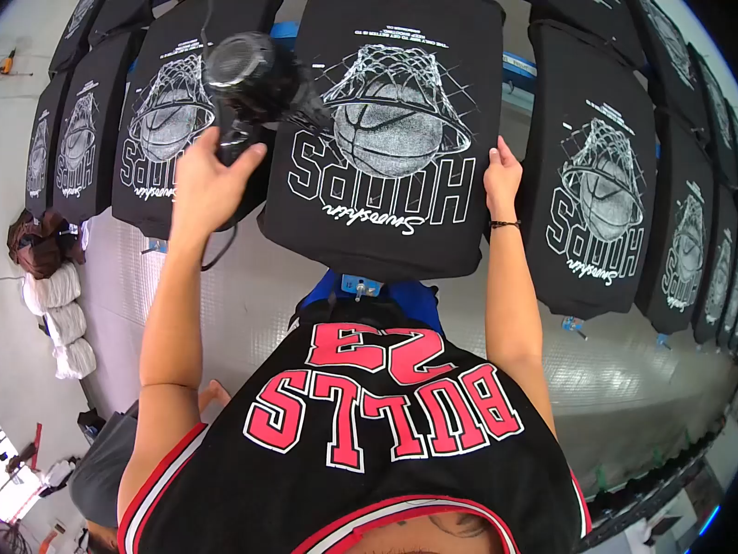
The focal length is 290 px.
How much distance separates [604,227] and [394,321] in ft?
1.717

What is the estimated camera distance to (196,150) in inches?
8.82

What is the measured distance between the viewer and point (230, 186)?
238 mm

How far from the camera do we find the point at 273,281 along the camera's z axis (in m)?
1.568

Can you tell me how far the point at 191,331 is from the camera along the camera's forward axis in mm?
272

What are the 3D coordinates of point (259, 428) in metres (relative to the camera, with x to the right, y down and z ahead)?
(-0.085, 0.121, 0.191)

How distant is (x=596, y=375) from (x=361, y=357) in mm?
2185

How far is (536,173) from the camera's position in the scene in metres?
0.469

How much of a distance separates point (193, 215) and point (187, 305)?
0.098 metres

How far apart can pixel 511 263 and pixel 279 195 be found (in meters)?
0.416

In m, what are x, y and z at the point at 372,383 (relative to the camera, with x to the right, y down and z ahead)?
(0.005, 0.109, 0.277)

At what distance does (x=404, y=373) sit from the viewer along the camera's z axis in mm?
322

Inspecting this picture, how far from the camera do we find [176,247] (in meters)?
0.231

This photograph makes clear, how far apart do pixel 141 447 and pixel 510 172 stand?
2.027 ft

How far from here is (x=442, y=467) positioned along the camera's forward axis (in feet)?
0.542

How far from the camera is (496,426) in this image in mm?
209

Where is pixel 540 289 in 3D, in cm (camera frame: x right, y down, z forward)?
(36.3, 2.6, 51.9)

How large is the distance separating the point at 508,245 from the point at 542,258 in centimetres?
18.5
